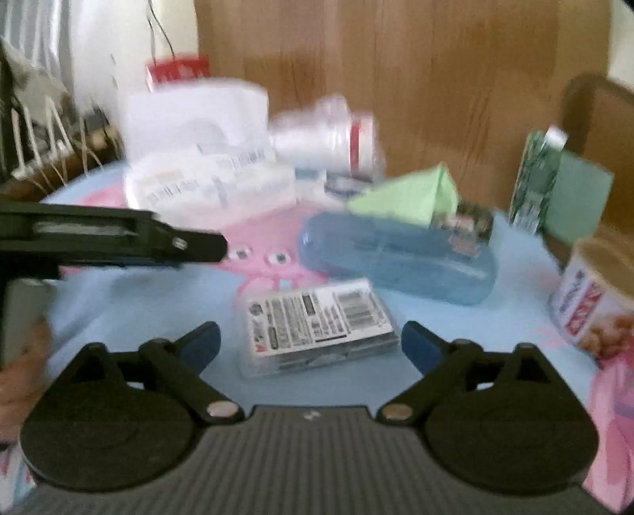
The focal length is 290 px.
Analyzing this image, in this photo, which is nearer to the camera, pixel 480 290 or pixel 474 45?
pixel 480 290

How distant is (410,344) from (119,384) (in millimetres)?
102

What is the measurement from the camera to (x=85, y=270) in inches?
6.87

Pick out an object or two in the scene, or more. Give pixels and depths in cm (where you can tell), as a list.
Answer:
- flat labelled packet [317,325]: 15.0 cm
- green sheet [408,194]

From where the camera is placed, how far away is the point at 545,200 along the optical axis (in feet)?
0.821

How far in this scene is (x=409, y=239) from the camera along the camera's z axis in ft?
0.585

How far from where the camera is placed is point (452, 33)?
10.16 inches

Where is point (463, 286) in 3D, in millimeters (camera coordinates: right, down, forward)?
(95, 15, 166)

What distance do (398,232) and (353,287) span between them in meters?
0.047

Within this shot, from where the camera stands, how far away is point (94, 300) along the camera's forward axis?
0.156m

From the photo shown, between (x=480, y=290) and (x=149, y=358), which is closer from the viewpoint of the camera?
(x=149, y=358)

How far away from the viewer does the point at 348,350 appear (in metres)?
0.142

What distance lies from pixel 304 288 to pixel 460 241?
4.04 inches

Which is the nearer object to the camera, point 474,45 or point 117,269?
point 117,269

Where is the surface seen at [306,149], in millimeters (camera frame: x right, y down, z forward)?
(-5, -134, 339)

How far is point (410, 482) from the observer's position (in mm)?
37

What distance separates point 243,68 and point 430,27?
0.267 metres

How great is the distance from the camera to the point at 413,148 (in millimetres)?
368
